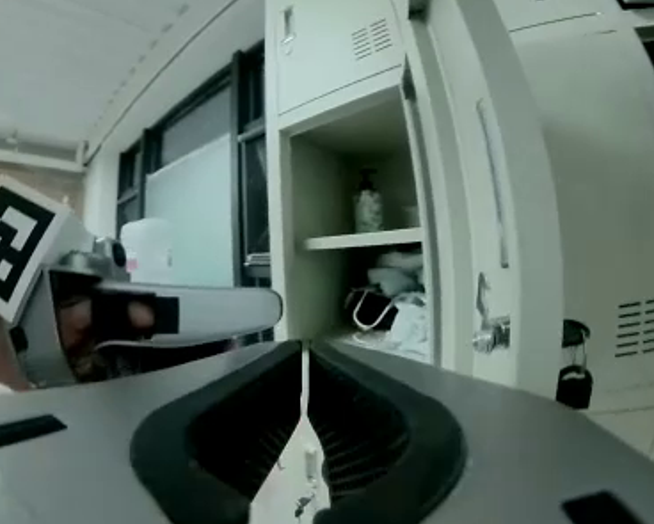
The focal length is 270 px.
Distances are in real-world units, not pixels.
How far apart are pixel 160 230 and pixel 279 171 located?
3.682 ft

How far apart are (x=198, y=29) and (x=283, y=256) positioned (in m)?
1.907

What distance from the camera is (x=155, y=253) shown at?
122.6cm

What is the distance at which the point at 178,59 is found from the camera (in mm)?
1444

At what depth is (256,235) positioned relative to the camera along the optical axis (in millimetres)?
1593

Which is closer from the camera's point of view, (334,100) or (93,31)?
(334,100)

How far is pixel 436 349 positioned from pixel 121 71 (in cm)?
306.4

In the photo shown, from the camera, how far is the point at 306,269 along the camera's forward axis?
0.528 m

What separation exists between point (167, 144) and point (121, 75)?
0.846m

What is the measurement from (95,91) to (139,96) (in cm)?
73.8

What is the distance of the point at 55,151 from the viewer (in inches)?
102.66

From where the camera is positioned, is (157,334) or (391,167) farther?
(391,167)

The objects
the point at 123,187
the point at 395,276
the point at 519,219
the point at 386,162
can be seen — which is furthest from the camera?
the point at 123,187

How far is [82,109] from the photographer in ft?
6.696

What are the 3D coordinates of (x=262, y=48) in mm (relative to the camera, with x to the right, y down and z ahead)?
(-433, -1459, 1454)

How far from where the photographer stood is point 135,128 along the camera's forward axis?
91.26 inches

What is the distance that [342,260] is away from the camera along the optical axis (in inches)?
26.53

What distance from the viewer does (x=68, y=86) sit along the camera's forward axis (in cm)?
160.7

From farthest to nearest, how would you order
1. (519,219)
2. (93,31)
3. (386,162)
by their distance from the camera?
(93,31) > (386,162) > (519,219)

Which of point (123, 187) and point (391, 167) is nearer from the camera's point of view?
point (391, 167)

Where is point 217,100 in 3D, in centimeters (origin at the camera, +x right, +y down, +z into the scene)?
(-88.1, -128.9, 180.3)

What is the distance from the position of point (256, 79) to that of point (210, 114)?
535mm

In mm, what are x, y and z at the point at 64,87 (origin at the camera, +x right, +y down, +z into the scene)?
(-2652, -1641, 1608)
